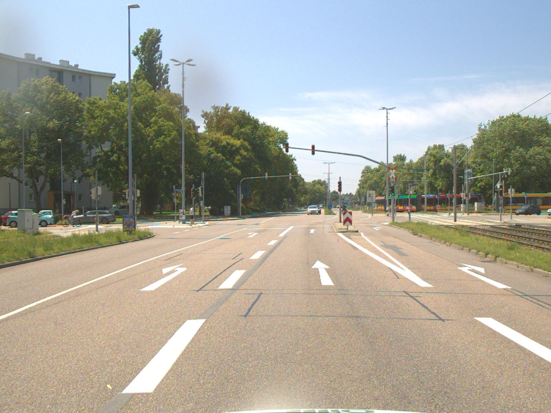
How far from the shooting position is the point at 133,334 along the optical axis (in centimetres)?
693

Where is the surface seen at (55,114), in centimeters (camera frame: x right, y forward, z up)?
(-2747, 7080, 1100)

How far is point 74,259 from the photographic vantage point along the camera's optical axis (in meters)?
18.4

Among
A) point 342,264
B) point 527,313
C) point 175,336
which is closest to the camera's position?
point 175,336

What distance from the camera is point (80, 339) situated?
22.6 ft

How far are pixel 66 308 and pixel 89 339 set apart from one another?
8.16 feet

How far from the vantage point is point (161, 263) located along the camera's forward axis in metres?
16.0

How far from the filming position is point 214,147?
80041 mm

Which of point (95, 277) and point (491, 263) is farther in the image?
point (491, 263)

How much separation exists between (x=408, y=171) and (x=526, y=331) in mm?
42122

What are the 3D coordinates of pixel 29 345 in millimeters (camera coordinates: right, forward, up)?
(-2847, 6585, -1532)

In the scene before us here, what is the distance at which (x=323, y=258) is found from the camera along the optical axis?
53.9 ft

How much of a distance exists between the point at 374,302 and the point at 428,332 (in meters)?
2.11

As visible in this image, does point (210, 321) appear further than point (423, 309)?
No

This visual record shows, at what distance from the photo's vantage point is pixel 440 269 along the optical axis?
13686 millimetres

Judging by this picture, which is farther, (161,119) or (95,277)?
(161,119)

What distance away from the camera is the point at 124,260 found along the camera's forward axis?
17.5 metres

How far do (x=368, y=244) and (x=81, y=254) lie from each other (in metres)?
11.0

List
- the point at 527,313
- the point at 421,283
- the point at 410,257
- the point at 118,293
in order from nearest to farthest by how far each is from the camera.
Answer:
the point at 527,313
the point at 118,293
the point at 421,283
the point at 410,257

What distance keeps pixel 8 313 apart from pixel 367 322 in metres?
5.58

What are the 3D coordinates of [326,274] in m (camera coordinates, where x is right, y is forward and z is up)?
(1.16, 12.59, -1.46)

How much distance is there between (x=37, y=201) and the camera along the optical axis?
245 ft

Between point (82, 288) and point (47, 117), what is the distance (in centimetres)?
6573
